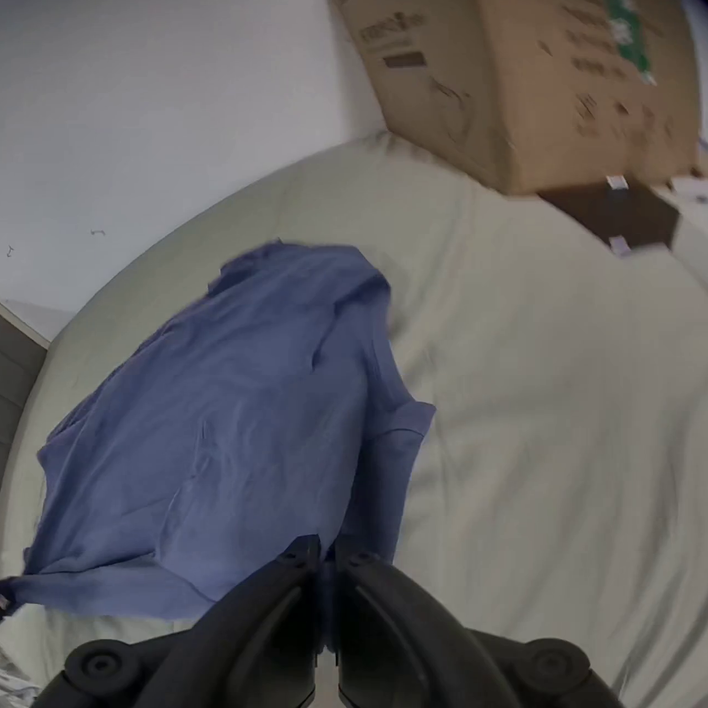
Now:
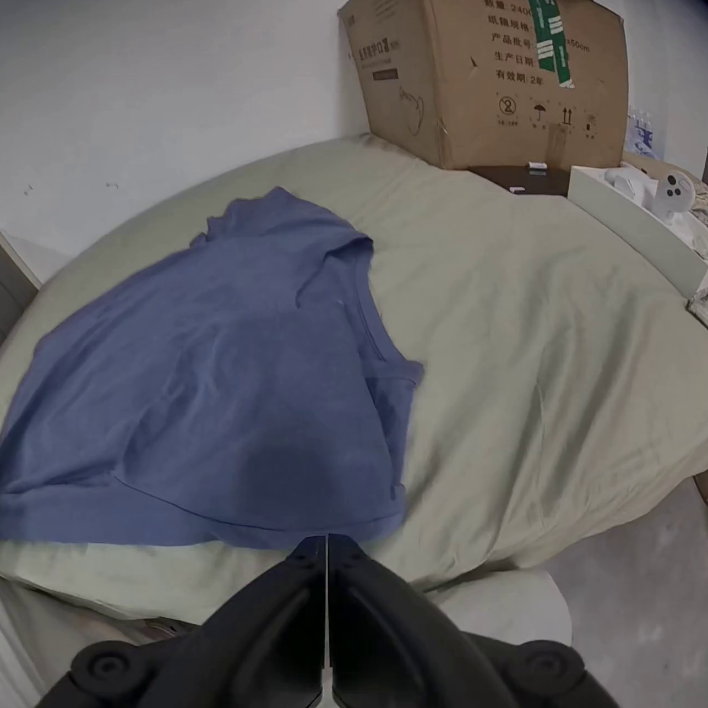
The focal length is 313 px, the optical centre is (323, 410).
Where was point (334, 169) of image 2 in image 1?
[361, 201]
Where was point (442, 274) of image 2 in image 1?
[549, 460]
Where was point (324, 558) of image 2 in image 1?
on the gripper
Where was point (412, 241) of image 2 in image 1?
[505, 382]
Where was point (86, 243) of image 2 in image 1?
[88, 295]
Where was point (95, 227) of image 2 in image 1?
[94, 278]
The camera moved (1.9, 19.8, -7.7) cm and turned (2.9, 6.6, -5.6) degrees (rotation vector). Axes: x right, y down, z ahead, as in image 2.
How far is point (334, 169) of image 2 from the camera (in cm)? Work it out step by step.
Match in image 1: (361, 201)
Lens distortion: too large to triangulate
Depth by eye ≈ 54.3 cm
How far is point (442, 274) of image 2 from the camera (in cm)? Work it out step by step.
Match in image 1: (549, 460)
Lens distortion: too large to triangulate
Depth by eye ≈ 28.2 cm
